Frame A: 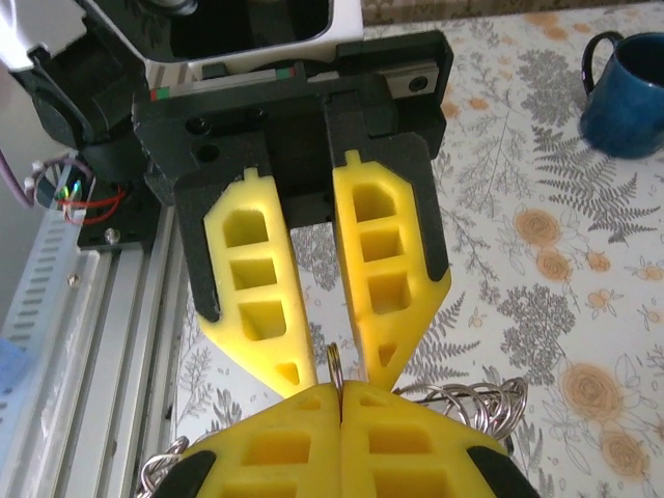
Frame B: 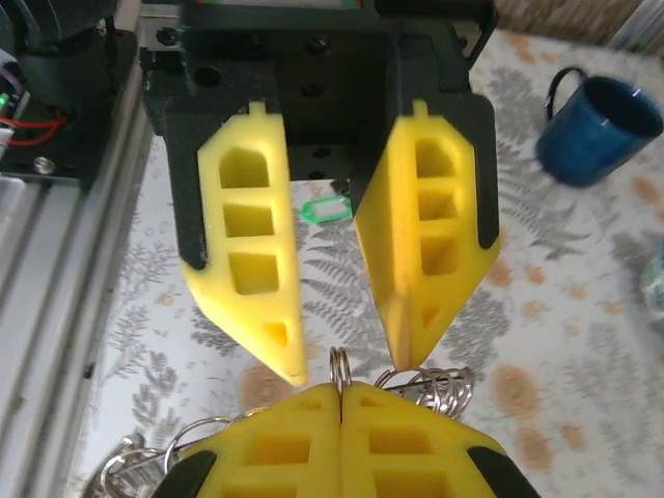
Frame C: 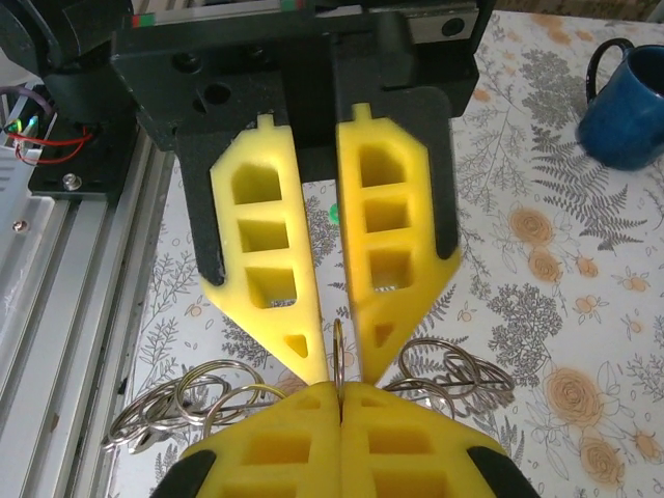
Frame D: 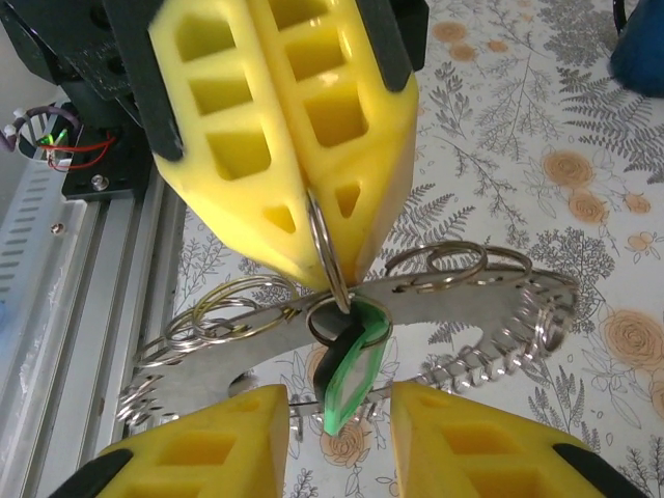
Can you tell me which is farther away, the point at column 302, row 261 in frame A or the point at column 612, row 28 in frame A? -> The farther one is the point at column 612, row 28 in frame A.
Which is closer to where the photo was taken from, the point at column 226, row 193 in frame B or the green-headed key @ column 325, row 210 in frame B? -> The point at column 226, row 193 in frame B is the nearer one.
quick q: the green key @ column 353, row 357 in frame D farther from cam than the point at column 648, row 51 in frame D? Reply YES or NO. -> NO
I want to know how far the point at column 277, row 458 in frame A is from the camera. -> Around 7.3 centimetres.
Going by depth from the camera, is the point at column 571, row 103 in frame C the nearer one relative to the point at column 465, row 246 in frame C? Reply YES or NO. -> NO
